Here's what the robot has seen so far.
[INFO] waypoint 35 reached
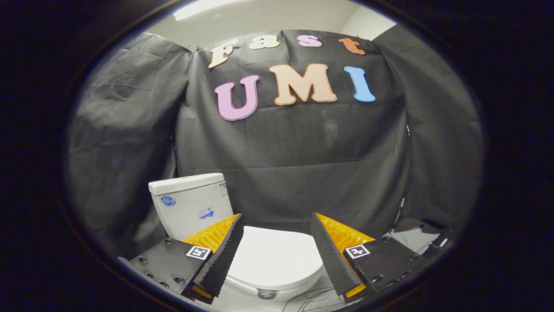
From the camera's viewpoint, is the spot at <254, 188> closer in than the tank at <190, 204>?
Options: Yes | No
No
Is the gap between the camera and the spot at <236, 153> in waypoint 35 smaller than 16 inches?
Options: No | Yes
No
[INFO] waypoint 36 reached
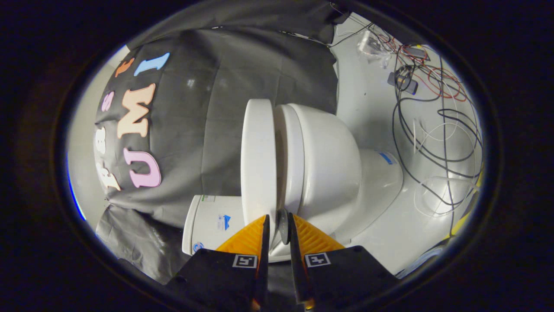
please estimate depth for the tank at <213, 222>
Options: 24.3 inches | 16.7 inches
16.7 inches
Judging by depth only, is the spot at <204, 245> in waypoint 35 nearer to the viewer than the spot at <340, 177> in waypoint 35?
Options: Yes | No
Yes
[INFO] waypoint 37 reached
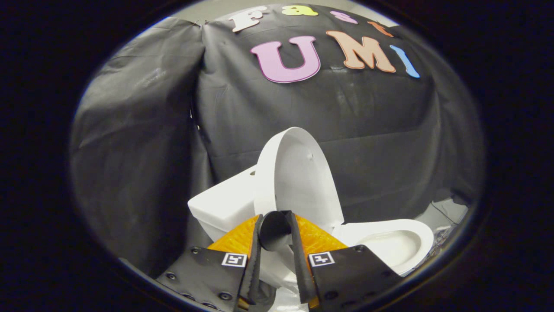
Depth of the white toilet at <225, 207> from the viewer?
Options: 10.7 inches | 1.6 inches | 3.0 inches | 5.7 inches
5.7 inches
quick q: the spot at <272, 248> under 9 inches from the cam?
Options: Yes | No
Yes
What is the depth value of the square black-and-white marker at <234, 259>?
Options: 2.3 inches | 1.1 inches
2.3 inches
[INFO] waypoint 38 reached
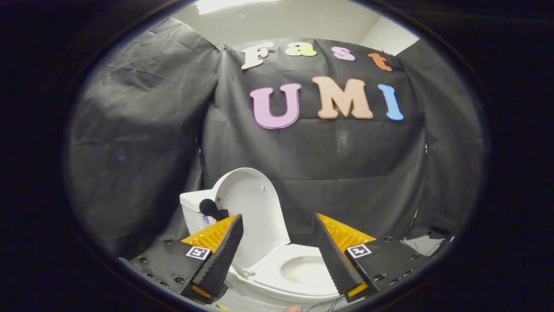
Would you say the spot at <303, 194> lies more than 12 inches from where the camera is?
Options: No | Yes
Yes
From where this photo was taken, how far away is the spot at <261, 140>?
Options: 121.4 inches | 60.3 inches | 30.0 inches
30.0 inches
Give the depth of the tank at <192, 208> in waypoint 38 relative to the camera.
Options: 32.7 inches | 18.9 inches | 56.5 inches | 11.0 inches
11.0 inches
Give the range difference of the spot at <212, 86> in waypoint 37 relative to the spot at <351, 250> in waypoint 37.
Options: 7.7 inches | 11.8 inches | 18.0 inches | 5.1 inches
18.0 inches
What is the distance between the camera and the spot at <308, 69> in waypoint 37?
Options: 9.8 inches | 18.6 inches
18.6 inches
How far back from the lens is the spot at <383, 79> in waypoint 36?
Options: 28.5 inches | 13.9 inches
13.9 inches
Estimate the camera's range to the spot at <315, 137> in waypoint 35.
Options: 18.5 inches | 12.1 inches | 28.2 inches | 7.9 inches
28.2 inches
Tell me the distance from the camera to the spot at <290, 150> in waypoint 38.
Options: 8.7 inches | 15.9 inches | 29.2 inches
29.2 inches
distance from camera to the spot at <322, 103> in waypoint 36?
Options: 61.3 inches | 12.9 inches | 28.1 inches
28.1 inches
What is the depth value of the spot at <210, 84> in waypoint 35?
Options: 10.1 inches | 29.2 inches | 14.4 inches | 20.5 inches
29.2 inches
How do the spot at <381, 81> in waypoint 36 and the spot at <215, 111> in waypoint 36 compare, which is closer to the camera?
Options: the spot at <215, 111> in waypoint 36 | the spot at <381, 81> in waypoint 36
the spot at <381, 81> in waypoint 36
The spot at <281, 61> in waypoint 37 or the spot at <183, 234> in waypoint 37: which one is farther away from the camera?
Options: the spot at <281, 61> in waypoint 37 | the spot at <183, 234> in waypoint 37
the spot at <281, 61> in waypoint 37
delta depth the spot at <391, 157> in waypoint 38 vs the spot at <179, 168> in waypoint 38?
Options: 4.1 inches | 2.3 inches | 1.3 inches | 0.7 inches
4.1 inches
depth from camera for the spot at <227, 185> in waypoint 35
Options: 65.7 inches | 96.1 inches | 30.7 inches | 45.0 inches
30.7 inches
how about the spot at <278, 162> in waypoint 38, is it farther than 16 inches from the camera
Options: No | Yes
Yes
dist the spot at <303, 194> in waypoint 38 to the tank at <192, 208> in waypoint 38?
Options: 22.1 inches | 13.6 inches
22.1 inches
